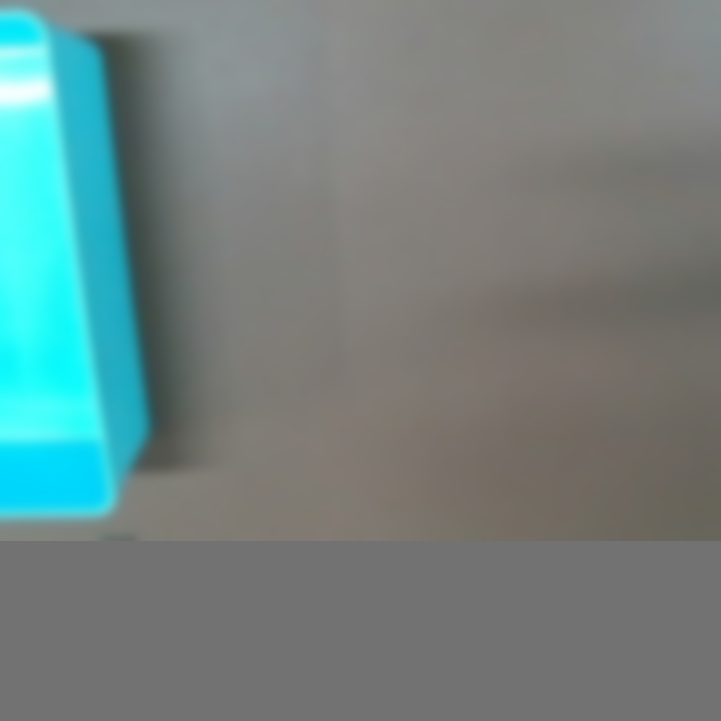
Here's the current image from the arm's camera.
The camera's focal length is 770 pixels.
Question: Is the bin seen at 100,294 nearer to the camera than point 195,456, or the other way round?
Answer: The bin seen at 100,294.

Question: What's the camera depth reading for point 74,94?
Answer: 0.498 m.

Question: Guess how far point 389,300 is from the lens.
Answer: 0.575 m.

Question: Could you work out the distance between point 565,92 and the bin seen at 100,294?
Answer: 0.347 m.

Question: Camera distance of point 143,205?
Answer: 0.574 m.

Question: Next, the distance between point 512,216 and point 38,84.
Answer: 0.349 m.

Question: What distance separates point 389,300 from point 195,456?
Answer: 0.202 m.

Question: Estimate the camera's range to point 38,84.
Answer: 0.561 m.

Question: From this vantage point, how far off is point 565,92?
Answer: 0.532 m.

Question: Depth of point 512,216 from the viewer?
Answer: 0.554 m.

